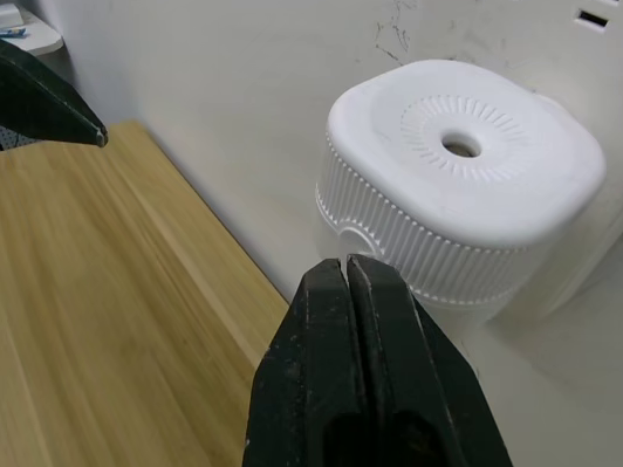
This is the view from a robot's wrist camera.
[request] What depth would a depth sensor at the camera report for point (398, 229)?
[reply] 97mm
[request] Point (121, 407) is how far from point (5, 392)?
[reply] 80mm
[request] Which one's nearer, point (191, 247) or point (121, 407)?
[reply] Point (121, 407)
